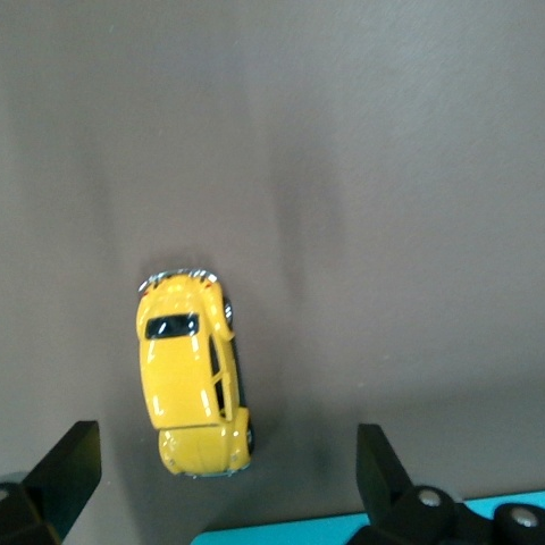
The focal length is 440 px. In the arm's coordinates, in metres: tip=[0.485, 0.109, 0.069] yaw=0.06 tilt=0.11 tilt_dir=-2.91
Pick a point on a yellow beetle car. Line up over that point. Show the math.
Yellow beetle car: at (189, 371)
Where the gripper would land: (256, 364)
Offset right in the image ≈ -0.028 m
Offset up in the image ≈ 0.008 m
Image right, in the arm's axes = (cos(yaw), sin(yaw)) = (cos(0.06), sin(0.06)) = (0.998, 0.060)
Image up, in the arm's axes = (-sin(yaw), cos(yaw)) = (-0.060, 0.998)
Move = offset right * image right + offset up * image up = -0.028 * (0.998, 0.060) + 0.008 * (-0.060, 0.998) = (-0.028, 0.006) m
Goal = tip + move = (0.485, 0.109) + (-0.028, 0.006) = (0.457, 0.115) m
Length of the move = sqrt((-0.028)^2 + 0.006^2) = 0.029 m
Lined up to begin with (within 0.02 m)? 0.029 >= 0.02, so no
